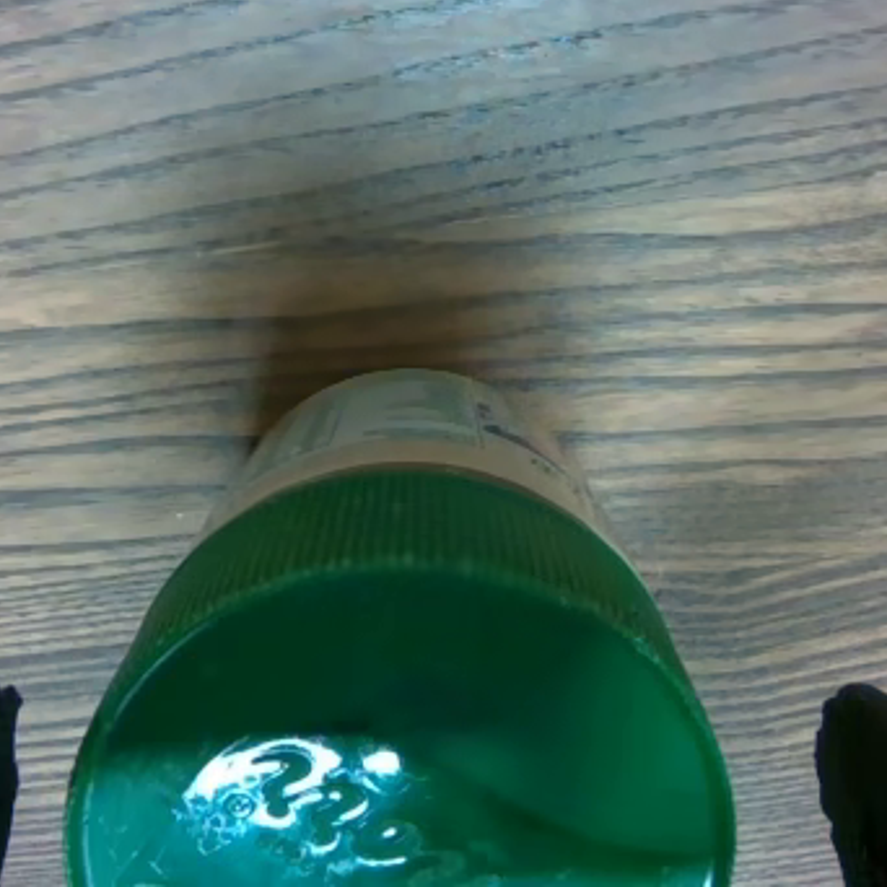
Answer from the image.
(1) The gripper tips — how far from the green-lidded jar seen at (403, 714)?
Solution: 19 mm.
